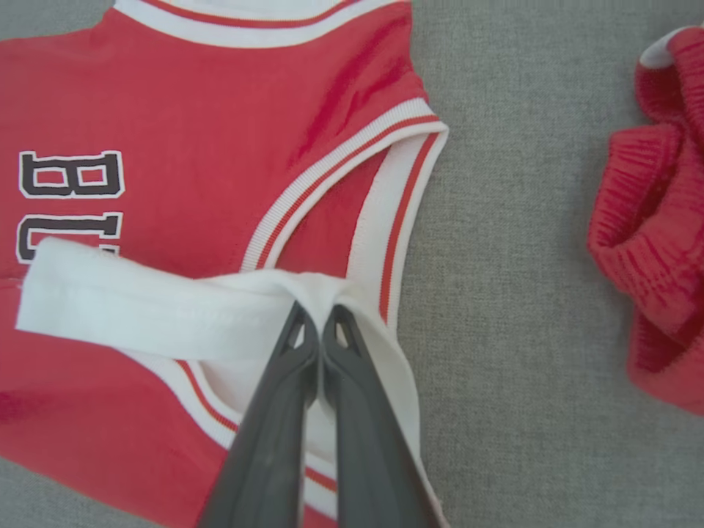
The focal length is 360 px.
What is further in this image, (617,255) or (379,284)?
(379,284)

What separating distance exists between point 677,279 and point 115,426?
19.2cm

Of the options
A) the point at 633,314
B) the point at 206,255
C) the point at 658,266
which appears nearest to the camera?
the point at 658,266

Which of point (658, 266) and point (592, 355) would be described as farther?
point (592, 355)

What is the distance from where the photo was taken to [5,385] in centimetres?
13.8

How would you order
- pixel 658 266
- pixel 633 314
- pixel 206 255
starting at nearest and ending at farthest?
pixel 658 266 → pixel 633 314 → pixel 206 255

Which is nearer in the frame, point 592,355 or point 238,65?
point 592,355

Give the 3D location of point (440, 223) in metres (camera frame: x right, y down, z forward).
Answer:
(0.033, -0.015, 0.138)

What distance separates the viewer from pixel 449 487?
0.403ft

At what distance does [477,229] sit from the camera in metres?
0.14

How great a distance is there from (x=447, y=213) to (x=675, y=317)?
7.3cm

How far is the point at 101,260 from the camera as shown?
0.12 metres

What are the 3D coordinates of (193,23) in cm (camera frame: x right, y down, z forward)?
(-7.5, -11.5, 16.5)

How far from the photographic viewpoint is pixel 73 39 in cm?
18.1

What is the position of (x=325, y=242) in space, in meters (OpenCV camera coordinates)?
(-0.010, -0.008, 0.141)

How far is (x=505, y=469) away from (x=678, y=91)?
14.1 cm

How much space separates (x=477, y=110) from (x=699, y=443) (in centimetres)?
13.8

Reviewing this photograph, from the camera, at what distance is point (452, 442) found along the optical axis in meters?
0.12

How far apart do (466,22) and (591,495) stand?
0.612ft

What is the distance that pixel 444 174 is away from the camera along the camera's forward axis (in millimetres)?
142

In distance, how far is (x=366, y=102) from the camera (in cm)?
14.7

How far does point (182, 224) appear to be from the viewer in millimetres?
150

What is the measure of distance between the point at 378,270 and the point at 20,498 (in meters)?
0.18
